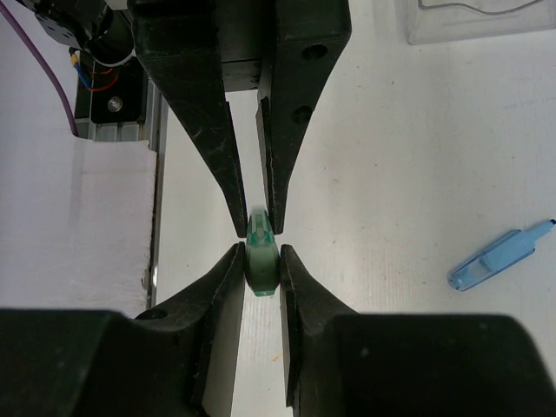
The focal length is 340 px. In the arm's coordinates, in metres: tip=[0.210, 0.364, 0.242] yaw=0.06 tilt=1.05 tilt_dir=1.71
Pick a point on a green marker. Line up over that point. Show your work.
Green marker: at (263, 255)
Going straight down, the gripper lands at: (263, 251)
Gap right in the picture ≈ 0.003 m
Gap up in the picture ≈ -0.002 m
Picture right, in the arm's axes = (cos(yaw), sin(yaw)) = (cos(0.06), sin(0.06)) = (0.998, 0.060)
Picture up, in the arm's axes = (-sin(yaw), cos(yaw)) = (-0.060, 0.998)
Move = gap right · picture right + gap up · picture up = 0.003 · (0.998, 0.060) + (-0.002) · (-0.060, 0.998) = (0.003, -0.002) m
Goal = tip + move = (0.210, 0.364) + (0.003, -0.002) = (0.213, 0.362) m
Distance to move = √(0.003² + (-0.002)²) = 0.004 m
Lined up before moving (within 0.02 m)? 0.004 < 0.02, so yes
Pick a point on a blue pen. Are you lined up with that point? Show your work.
Blue pen: at (516, 245)
Going straight down, the gripper lands at: (263, 251)
Gap right in the picture ≈ 0.210 m
Gap up in the picture ≈ 0.016 m
Picture right, in the arm's axes = (cos(yaw), sin(yaw)) = (cos(0.06), sin(0.06)) = (0.998, 0.060)
Picture up, in the arm's axes = (-sin(yaw), cos(yaw)) = (-0.060, 0.998)
Move = gap right · picture right + gap up · picture up = 0.210 · (0.998, 0.060) + 0.016 · (-0.060, 0.998) = (0.209, 0.029) m
Goal = tip + move = (0.210, 0.364) + (0.209, 0.029) = (0.419, 0.393) m
Distance to move = √(0.209² + 0.029²) = 0.211 m
Lined up (within 0.02 m)? 0.211 ≥ 0.02, so no
